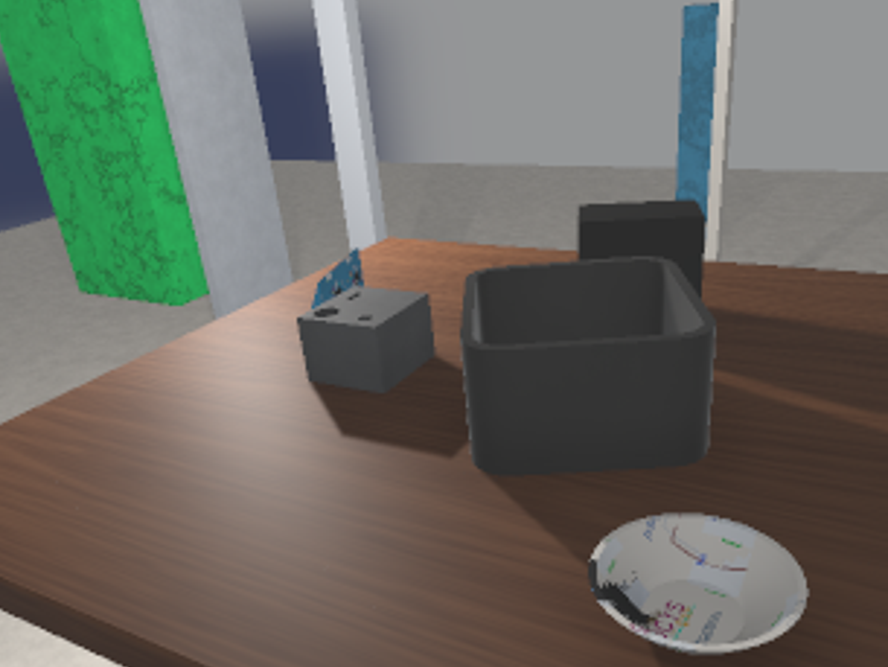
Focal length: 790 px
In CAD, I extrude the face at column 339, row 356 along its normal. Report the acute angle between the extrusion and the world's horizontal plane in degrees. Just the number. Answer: 0
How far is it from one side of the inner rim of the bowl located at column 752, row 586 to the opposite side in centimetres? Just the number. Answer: 9.1
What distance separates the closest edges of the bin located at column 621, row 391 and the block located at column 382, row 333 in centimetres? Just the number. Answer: 5.9
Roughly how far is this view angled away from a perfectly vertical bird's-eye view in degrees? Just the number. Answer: 68
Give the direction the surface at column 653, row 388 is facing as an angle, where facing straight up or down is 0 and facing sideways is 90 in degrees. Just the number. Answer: 90
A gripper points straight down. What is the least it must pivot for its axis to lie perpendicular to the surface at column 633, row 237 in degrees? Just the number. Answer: 89
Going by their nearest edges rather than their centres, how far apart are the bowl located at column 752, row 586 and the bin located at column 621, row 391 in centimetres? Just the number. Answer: 8.5
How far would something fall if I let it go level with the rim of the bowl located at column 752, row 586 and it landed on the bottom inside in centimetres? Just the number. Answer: 2.3
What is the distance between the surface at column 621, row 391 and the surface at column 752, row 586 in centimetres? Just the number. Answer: 14.2
